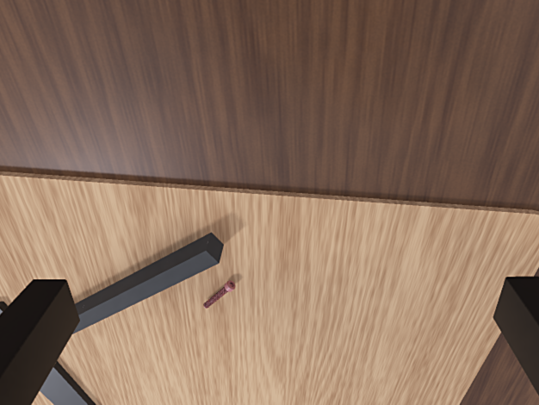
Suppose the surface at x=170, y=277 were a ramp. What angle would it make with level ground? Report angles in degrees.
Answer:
0
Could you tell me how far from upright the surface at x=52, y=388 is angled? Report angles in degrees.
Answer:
90
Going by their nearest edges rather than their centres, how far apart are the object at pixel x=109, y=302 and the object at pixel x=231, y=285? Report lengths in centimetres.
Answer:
1.7
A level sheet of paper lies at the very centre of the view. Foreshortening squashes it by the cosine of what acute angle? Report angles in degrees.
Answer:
38
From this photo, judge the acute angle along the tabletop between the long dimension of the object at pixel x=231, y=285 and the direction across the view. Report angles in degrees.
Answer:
50
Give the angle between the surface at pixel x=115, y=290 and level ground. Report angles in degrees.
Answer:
89
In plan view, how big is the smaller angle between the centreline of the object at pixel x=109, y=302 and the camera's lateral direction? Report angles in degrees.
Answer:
36
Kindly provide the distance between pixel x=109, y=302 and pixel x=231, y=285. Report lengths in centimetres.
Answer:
5.4
